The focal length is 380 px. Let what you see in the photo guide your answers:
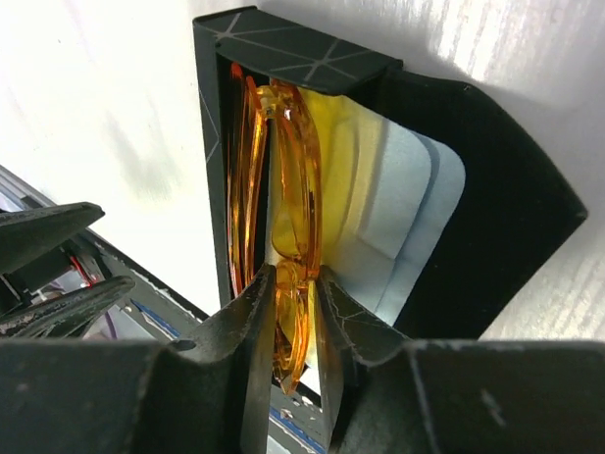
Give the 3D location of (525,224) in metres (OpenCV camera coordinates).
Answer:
(0.058, -0.001, 0.099)

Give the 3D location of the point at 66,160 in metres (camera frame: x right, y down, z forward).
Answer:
(-0.200, -0.057, 0.320)

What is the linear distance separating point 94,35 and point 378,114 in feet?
0.524

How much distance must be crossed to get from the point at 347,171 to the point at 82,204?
0.449 feet

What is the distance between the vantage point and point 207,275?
25.5cm

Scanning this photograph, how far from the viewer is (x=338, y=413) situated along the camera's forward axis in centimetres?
6.8

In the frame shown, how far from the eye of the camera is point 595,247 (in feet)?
0.302

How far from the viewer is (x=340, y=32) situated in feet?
0.343

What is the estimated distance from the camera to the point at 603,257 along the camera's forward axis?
9.2 cm

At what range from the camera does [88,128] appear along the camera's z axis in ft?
0.836

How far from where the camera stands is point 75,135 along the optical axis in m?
0.276

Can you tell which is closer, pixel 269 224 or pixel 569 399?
pixel 569 399

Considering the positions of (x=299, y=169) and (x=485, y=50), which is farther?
(x=299, y=169)

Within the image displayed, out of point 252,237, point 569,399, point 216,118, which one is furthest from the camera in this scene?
point 252,237

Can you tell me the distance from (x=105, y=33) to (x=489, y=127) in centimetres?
17.8

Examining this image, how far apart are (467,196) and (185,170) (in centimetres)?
14.4

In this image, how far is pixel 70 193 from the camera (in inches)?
14.43

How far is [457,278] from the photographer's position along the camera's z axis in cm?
12.1

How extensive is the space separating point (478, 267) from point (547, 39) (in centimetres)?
6.2

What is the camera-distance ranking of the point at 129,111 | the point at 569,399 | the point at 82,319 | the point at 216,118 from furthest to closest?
the point at 129,111 → the point at 82,319 → the point at 216,118 → the point at 569,399

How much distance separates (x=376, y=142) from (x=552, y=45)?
1.93 inches

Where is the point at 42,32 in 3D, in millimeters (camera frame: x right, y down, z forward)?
(-152, -114, 221)

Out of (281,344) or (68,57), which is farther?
(68,57)
